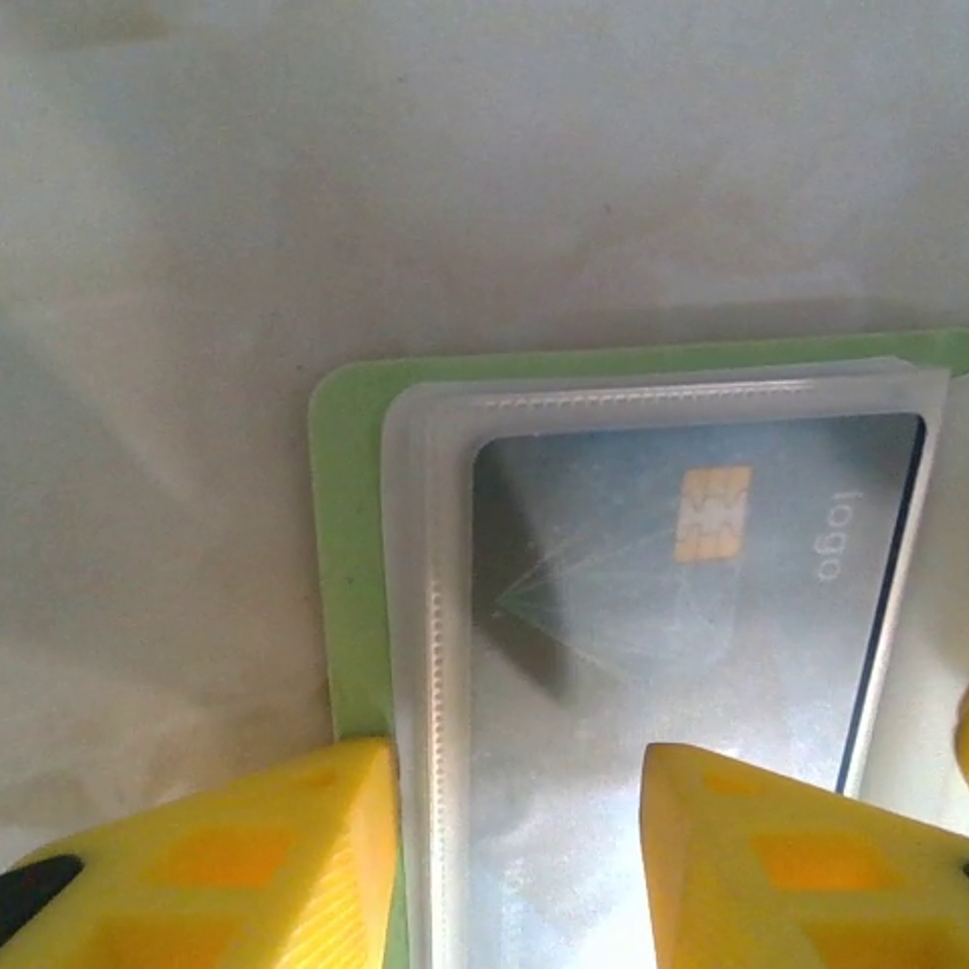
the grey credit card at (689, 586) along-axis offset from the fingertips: 1.7 cm
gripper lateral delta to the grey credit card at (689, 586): right by 2.1 cm
